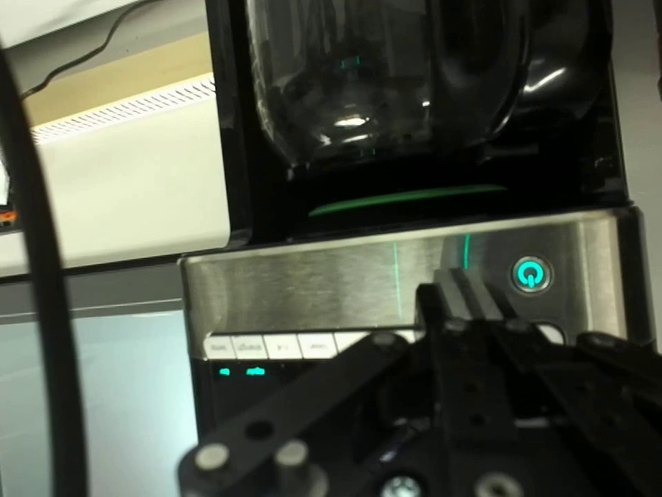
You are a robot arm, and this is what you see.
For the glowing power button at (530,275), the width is 1.2 cm.
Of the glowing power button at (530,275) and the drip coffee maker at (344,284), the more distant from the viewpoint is the drip coffee maker.
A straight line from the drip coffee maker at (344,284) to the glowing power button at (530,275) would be 6.8 cm long.
